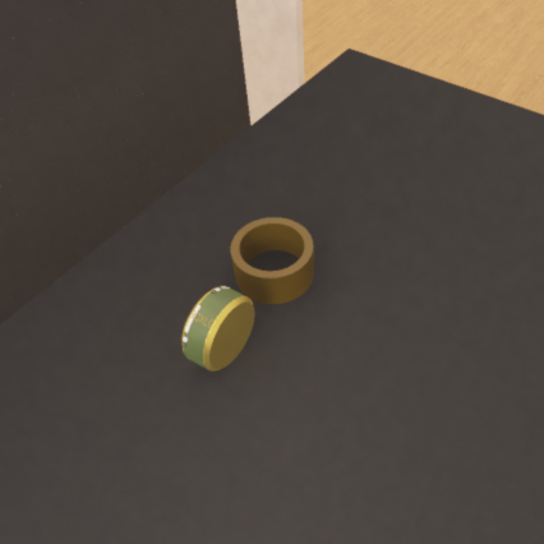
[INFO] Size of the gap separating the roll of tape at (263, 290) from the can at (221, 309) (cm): 3.1
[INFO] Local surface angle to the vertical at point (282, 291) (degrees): 0
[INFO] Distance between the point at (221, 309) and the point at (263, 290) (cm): 9.9
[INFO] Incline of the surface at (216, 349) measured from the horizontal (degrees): 89
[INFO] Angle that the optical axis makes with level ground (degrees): 49
